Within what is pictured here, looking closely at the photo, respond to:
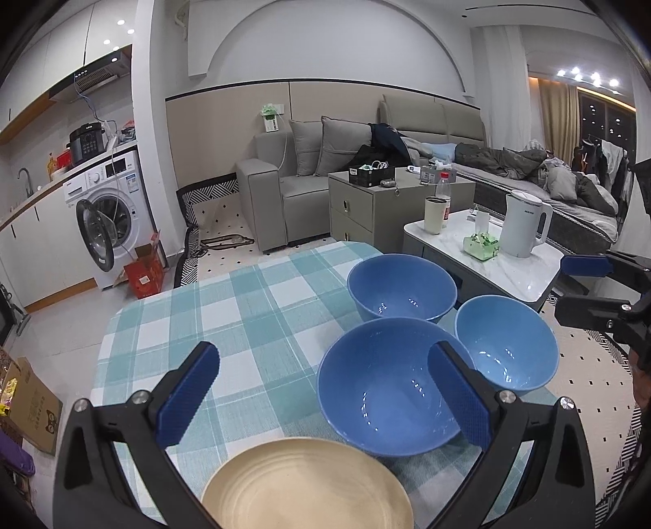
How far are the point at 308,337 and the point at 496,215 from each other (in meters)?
1.62

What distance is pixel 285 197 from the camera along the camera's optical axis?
142.4 cm

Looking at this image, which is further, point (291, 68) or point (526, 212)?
point (291, 68)

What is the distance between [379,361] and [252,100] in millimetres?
2125

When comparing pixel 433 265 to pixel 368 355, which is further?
pixel 433 265

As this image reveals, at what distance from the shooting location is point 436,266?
392mm

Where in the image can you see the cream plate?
[306, 486]

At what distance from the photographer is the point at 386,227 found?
102.3 centimetres

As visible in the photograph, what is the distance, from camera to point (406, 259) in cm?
42.4

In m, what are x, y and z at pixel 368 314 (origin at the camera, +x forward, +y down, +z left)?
(0.318, 0.057, -0.059)

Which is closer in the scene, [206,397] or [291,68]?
[206,397]

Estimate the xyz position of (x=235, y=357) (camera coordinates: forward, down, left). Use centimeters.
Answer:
(36.1, 13.8, 13.9)

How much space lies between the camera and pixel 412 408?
0.26 m

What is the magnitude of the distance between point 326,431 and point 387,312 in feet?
0.72

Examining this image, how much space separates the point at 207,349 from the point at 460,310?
0.31m

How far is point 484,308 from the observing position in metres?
0.32

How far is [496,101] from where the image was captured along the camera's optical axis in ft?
7.10

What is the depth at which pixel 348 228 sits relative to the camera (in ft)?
4.04
